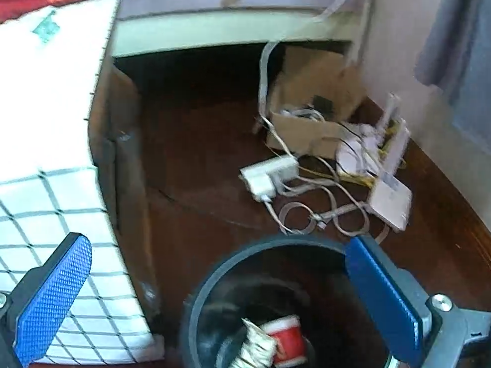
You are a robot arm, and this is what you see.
<question>Let me know the depth of the crumpled white paper.
A) 274 millimeters
B) 568 millimeters
C) 394 millimeters
D) 190 millimeters</question>
<answer>C</answer>
<question>Let me know the depth of the power strip.
A) 1202 millimeters
B) 702 millimeters
C) 410 millimeters
D) 240 millimeters</question>
<answer>B</answer>
<question>Let me know the depth of the cardboard box.
A) 964 millimeters
B) 1587 millimeters
C) 2612 millimeters</question>
<answer>A</answer>
<question>Let me know the depth of the small red cup.
A) 410 millimeters
B) 739 millimeters
C) 2394 millimeters
D) 1330 millimeters</question>
<answer>A</answer>
<question>Let me know the depth of the bed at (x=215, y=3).
A) 709 millimeters
B) 994 millimeters</question>
<answer>A</answer>
